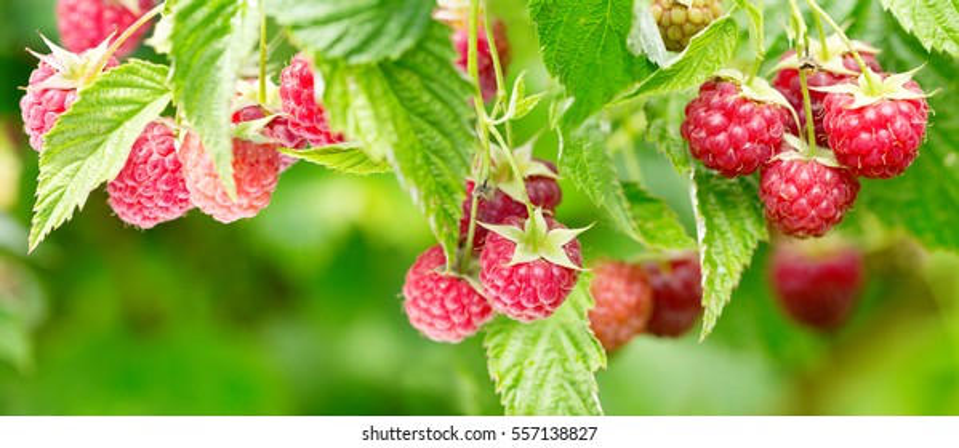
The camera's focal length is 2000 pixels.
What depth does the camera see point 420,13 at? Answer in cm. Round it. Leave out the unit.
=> 34
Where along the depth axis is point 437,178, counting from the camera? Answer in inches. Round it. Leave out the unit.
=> 14
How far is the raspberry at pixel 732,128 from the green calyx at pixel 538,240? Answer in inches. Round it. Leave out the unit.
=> 2
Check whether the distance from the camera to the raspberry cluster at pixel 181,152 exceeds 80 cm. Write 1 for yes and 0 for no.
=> 0
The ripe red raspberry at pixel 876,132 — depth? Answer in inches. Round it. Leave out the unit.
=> 15
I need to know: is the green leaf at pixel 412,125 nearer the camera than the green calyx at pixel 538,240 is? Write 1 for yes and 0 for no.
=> 1
